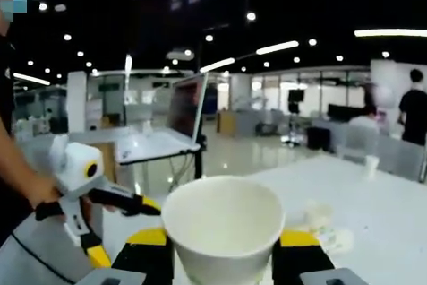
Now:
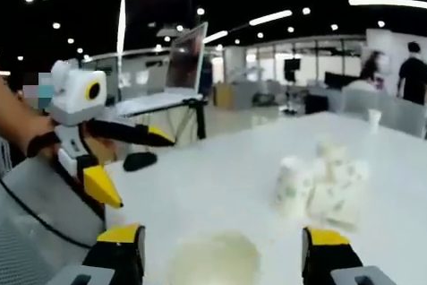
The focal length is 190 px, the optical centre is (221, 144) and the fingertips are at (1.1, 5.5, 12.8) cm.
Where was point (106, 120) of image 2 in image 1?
[104, 189]
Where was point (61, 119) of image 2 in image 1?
[64, 192]
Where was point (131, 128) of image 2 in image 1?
[127, 199]
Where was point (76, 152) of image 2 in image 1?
[79, 230]
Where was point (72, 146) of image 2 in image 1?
[75, 222]
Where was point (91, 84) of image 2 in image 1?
[89, 165]
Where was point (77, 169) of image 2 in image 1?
[81, 245]
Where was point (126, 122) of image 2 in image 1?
[124, 192]
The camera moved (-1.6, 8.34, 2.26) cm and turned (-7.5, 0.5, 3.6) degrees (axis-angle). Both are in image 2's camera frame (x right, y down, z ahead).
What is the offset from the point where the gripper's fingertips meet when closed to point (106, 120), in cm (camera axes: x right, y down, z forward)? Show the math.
In image 1: (104, 189)
Lens distortion: too large to triangulate
Depth by eye ~ 23.3 cm
Right of the camera ~ -16.4 cm
Down from the camera ~ -3.4 cm
From the fingertips = (right, down, depth) - fingertips = (-16.4, -3.4, 23.3) - (1.1, 5.5, 12.8) = (-17.5, -8.9, 10.5) cm
Between the fingers? no
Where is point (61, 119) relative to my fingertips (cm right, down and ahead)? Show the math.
In image 1: (64, 192)
Lens distortion: too large to triangulate
Depth by eye ~ 16.6 cm
Right of the camera ~ -19.2 cm
Down from the camera ~ -3.0 cm
From the fingertips = (right, down, depth) - fingertips = (-19.2, -3.0, 16.6) - (1.1, 5.5, 12.8) = (-20.3, -8.5, 3.8) cm
Between the fingers? no
